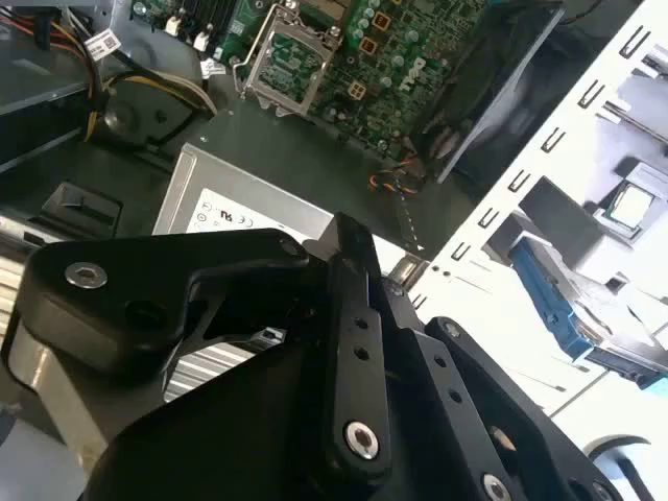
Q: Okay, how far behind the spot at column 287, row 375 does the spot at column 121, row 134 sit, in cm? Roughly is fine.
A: About 27cm
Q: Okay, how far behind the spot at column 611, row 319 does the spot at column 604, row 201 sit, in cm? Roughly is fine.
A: About 7cm
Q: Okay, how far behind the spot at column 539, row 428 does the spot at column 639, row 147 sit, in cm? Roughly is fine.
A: About 26cm
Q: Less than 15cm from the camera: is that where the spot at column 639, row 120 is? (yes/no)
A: No
